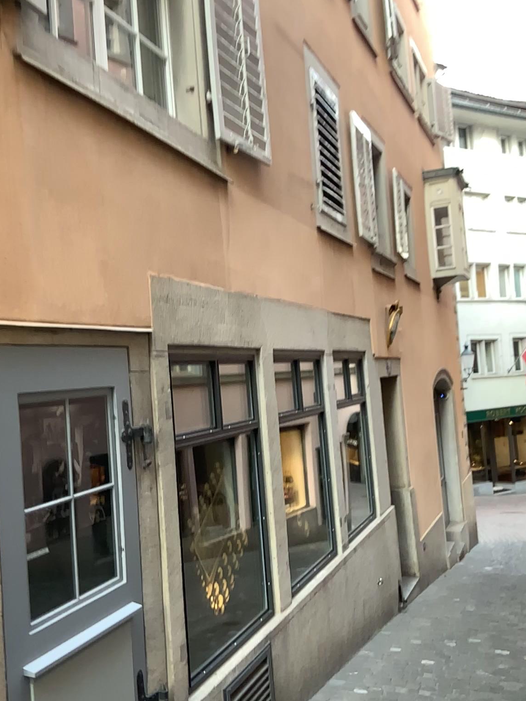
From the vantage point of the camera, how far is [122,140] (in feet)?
10.8

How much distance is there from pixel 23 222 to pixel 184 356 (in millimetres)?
1402

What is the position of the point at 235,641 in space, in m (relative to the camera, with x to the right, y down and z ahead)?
(-0.15, 1.61, 4.07)

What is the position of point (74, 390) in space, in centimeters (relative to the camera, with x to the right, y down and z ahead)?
(-74, 16, 287)

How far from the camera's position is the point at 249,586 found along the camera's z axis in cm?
444

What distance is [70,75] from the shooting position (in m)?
2.91

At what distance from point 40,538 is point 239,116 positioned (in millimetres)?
2980

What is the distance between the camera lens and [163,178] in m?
3.64

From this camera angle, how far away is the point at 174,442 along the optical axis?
12.3 ft

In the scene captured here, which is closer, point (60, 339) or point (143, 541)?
point (60, 339)

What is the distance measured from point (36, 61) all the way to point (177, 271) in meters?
1.26

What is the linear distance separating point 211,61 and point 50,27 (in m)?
1.65

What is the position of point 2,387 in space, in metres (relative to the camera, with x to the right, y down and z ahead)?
(-0.87, 0.12, 2.42)

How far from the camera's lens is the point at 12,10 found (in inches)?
103

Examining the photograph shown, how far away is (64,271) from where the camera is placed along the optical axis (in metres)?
2.78

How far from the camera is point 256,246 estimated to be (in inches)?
186

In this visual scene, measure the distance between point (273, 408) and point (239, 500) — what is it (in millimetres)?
704

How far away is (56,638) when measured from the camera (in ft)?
8.54

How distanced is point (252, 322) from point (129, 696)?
2.30m
